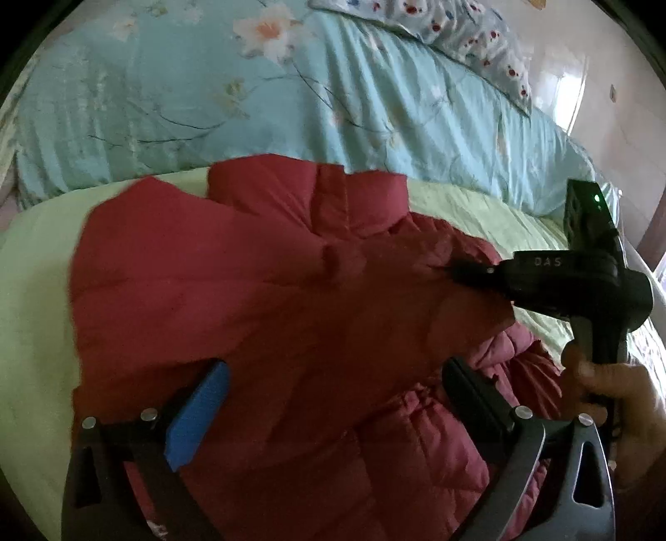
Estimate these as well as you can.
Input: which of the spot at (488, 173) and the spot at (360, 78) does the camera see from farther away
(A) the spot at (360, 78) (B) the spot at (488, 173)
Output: B
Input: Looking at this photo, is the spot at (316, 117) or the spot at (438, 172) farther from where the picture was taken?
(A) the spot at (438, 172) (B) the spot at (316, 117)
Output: A
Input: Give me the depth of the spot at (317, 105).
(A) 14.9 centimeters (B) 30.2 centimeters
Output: B
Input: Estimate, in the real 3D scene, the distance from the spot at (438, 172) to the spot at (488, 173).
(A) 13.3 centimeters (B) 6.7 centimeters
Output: A
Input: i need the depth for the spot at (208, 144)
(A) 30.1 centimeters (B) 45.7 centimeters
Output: A
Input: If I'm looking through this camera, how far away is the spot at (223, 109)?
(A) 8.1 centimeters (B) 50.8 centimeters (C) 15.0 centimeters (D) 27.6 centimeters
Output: D
